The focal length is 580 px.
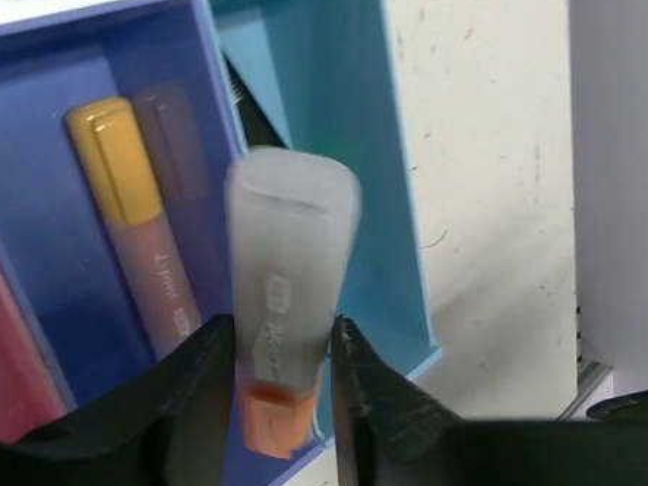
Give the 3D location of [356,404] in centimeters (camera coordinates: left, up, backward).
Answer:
(-0.5, -2.5, -8.7)

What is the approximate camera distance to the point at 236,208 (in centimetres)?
11.1

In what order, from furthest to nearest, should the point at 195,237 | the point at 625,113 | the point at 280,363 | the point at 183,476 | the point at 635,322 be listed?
the point at 635,322 > the point at 625,113 > the point at 195,237 > the point at 280,363 > the point at 183,476

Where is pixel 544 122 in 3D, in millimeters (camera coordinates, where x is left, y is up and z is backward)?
(-162, 89, -431)

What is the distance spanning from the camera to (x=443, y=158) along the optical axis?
358 millimetres

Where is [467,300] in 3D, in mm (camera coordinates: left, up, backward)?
(-99, -40, -402)

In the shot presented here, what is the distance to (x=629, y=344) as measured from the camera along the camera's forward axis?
22.69 inches

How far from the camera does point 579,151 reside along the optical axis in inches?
20.52

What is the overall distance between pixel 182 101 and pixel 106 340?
0.341 feet

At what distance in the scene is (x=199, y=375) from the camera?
0.100m

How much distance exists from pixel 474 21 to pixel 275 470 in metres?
0.286

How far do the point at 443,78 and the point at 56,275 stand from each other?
24.4 cm

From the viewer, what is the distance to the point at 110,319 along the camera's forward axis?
22.7 centimetres

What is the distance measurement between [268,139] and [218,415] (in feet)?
0.496

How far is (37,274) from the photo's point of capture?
0.205 meters

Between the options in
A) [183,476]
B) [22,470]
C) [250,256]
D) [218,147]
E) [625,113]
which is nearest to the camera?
[22,470]

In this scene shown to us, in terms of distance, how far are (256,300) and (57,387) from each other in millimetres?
66

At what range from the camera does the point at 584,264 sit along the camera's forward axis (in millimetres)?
568

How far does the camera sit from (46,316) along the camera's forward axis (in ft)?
0.686

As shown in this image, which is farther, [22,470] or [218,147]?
[218,147]

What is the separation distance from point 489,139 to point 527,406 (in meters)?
0.245

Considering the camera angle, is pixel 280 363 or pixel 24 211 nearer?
pixel 280 363

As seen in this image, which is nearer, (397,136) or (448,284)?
(397,136)
